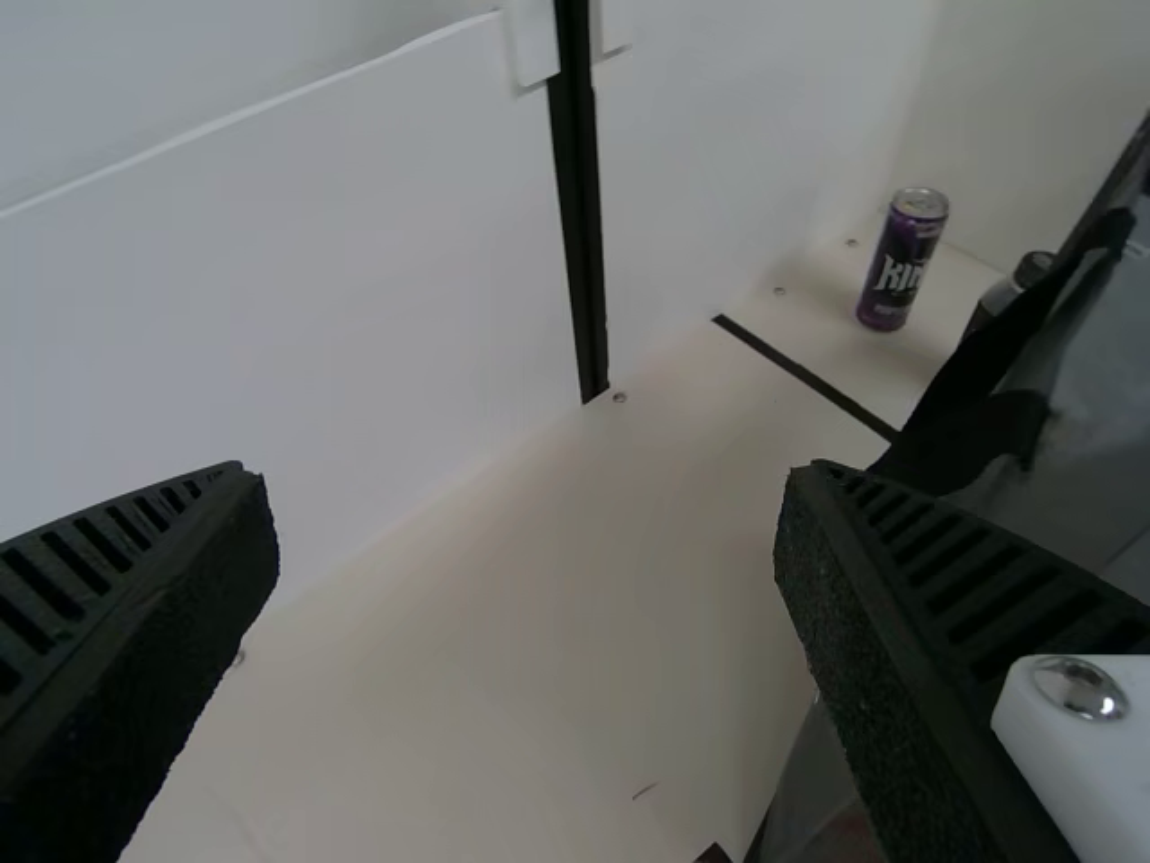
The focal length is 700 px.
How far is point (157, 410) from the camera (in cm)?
44.3
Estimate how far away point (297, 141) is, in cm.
40.7
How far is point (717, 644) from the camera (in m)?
0.58
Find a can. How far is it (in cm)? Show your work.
Position in the image: (917, 216)
Edges: (879, 330), (926, 188)
Size in pixels = √((926 − 879)² + (330 − 188)²) = 150 px
True size ≈ 15.5 cm
Distance from the camera = focal length × true size ÷ size in pixels = 700 × 15.5 ÷ 150 = 72.3 cm
